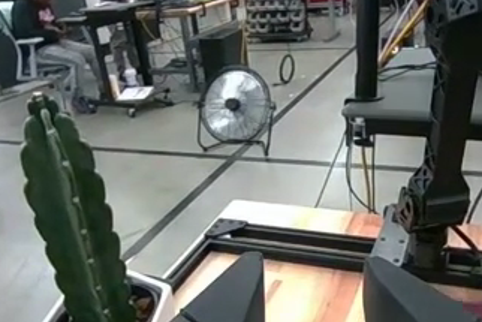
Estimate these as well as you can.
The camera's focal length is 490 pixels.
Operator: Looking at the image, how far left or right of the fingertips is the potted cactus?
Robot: 175 mm left
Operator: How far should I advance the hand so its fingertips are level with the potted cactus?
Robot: 320 mm
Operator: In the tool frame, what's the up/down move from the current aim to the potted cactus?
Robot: 221 mm down
